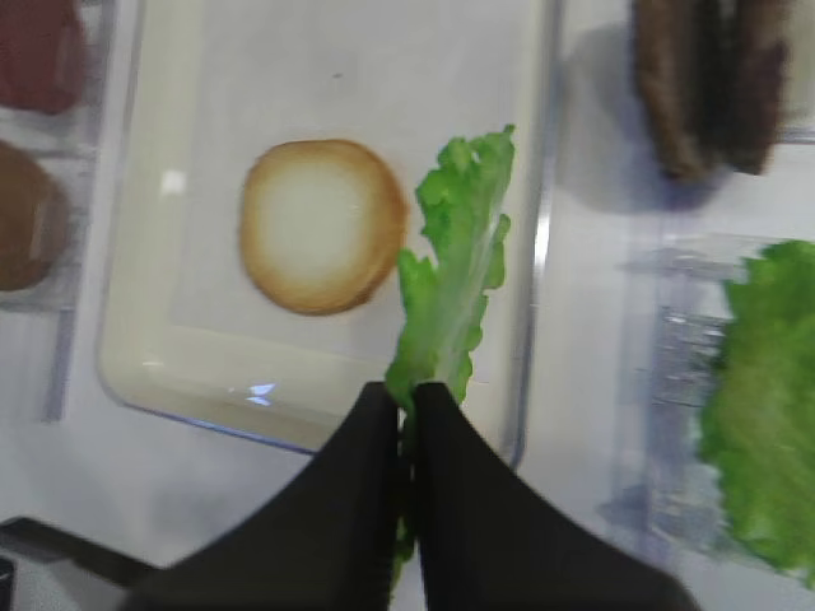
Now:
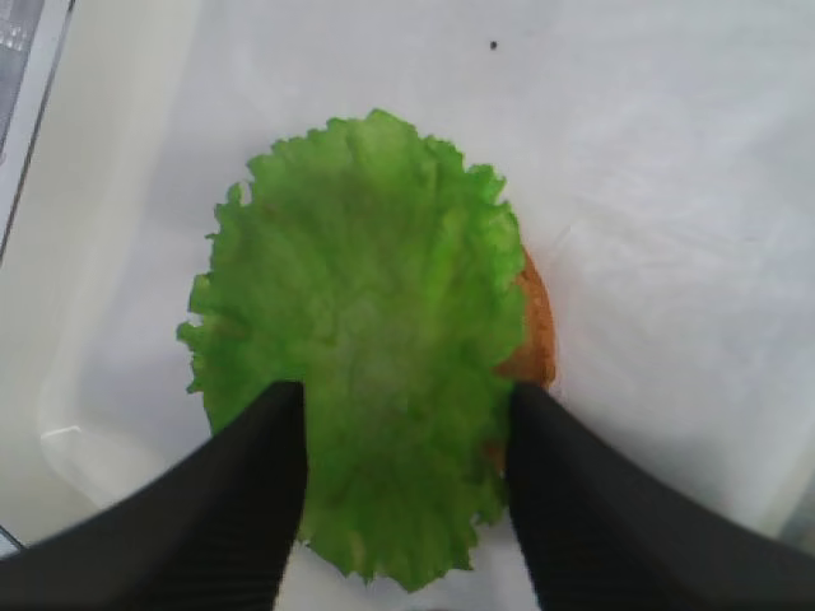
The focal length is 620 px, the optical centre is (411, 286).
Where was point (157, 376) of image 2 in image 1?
[208, 298]
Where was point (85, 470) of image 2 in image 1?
[172, 374]
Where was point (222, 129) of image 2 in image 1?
[222, 153]
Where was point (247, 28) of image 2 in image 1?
[227, 101]
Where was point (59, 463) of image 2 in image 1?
[154, 378]
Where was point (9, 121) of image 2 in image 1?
[94, 192]
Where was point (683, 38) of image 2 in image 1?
[425, 46]
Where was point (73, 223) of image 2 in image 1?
[146, 227]
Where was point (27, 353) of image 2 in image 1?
[127, 310]
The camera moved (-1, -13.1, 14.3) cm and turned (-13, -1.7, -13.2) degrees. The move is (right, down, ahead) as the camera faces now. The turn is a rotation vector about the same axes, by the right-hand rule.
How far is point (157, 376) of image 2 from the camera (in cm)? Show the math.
Same point in image 1: (208, 298)
Lens distortion: small
Corrected for the turn = (208, 298) rotated by (13, 1.7, 13.2) degrees = (241, 111)
Shift in y = 111 - 376 = -265 px
Pixels from centre = 111 - 286 = -175 px
Depth = (focal length * move down - pixels from centre * move ahead) / shift = (620 * (-13.1) - (-175) * 14.3) / (-265) = (-8122 - (-2502.5)) / (-265) = -5619.5 / (-265) = 21.2 cm
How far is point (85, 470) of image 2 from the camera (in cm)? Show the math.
Same point in image 1: (172, 374)
Lens distortion: small
Corrected for the turn = (172, 374) rotated by (13, 1.7, 13.2) degrees = (195, 179)
Shift in y = 179 - 470 = -291 px
Pixels from centre = 179 - 286 = -107 px
Depth = (focal length * move down - pixels from centre * move ahead) / shift = (620 * (-13.1) - (-107) * 14.3) / (-291) = (-8122 - (-1530.1)) / (-291) = -6591.9 / (-291) = 22.7 cm
